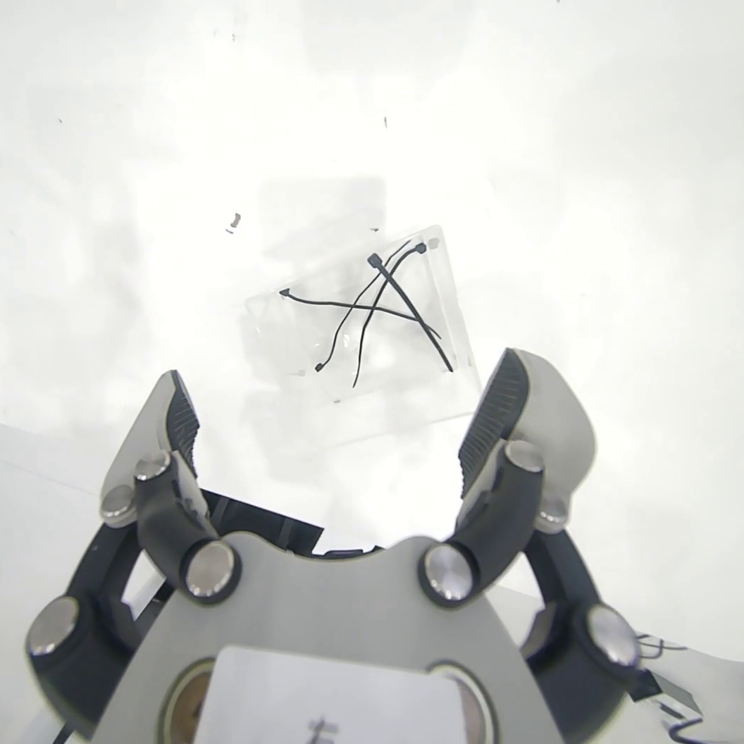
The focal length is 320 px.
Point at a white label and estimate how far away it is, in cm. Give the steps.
Position in the image: (261, 696)
Endpoints: (207, 695), (459, 695)
Size in the image = 459 - 207 = 252 px
True size ~ 3.4 cm
Distance = focal length * true size / size in the image = 320 * 3.4 / 252 = 4.3 cm
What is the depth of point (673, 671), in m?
1.33
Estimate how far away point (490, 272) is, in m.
0.17
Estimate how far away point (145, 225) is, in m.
0.18
